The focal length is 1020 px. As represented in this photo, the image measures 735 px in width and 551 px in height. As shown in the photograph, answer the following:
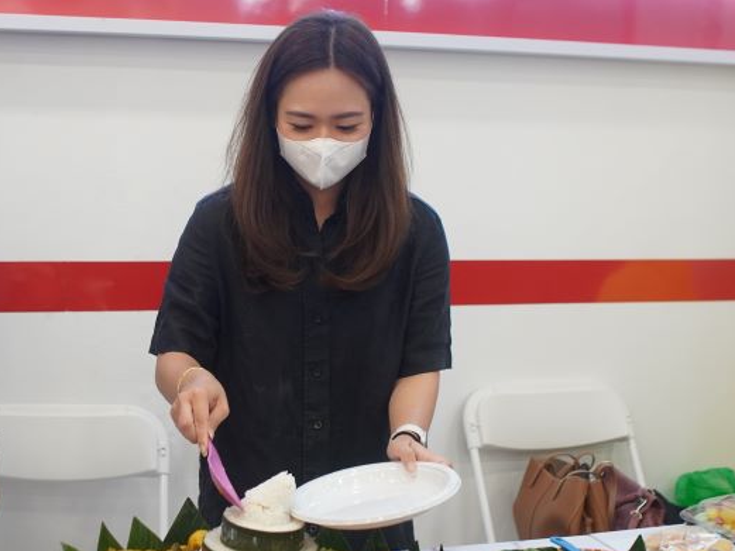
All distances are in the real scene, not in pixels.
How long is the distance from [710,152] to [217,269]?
7.34 feet

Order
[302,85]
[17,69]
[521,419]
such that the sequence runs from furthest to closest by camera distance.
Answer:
[521,419]
[17,69]
[302,85]

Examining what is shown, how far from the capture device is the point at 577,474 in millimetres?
3203

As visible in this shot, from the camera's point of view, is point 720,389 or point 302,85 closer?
point 302,85

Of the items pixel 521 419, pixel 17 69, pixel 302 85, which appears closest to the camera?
pixel 302 85

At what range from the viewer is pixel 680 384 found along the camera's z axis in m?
3.70

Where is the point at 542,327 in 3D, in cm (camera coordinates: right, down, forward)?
(58, 17, 347)

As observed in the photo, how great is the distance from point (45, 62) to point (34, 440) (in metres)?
1.09

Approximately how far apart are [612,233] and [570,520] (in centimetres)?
100

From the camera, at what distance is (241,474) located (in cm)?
204

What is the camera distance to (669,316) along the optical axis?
3.66 m

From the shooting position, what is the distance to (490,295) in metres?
3.39

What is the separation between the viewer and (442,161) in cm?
328

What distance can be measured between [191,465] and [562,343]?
4.28ft

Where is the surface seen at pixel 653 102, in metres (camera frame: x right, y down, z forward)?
(0.96, -0.59, 3.53)

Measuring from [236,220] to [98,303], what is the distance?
3.76 ft

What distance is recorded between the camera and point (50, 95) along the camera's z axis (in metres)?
2.86

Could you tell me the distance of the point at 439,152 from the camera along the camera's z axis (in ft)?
10.7

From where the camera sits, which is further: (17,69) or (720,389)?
(720,389)

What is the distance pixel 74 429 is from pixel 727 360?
2.29 m

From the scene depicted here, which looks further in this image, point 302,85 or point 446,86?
point 446,86

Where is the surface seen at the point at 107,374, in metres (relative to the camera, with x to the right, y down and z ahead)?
(-0.78, 0.30, 3.00)

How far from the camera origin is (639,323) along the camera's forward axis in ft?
11.9
